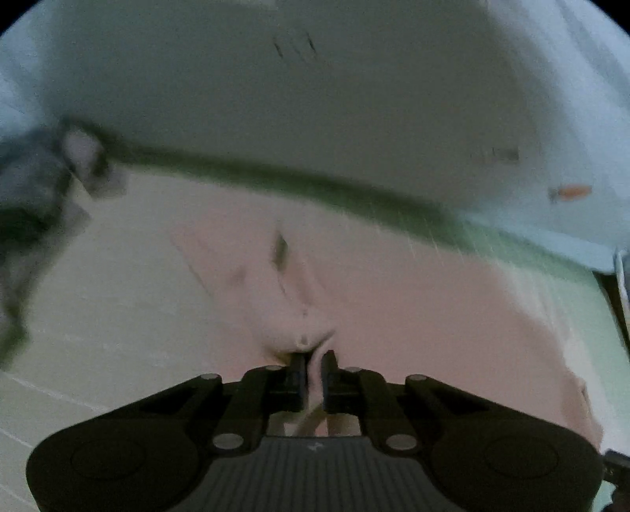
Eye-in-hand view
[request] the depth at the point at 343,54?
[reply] 17.1cm
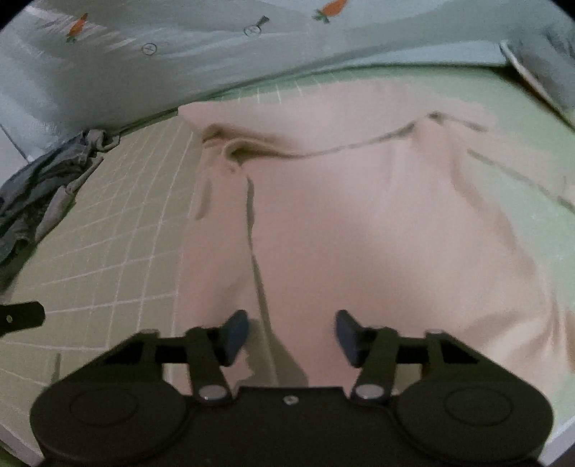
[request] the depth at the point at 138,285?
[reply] 23.9cm
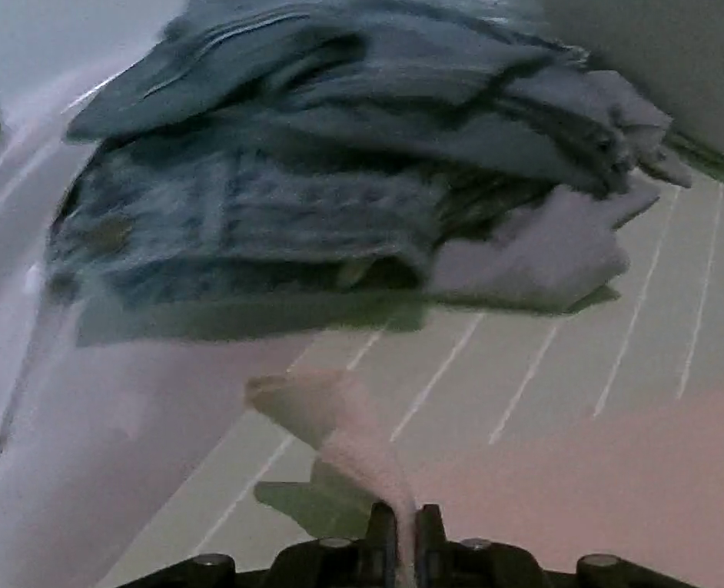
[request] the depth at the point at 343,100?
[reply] 28.6cm
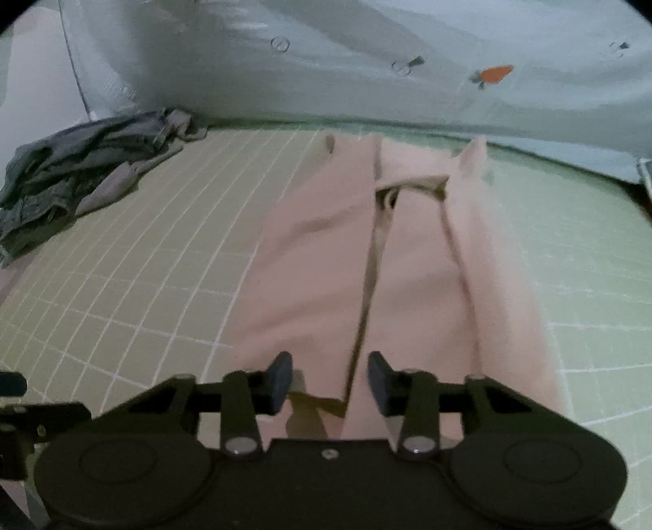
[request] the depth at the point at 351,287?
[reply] 20.0cm
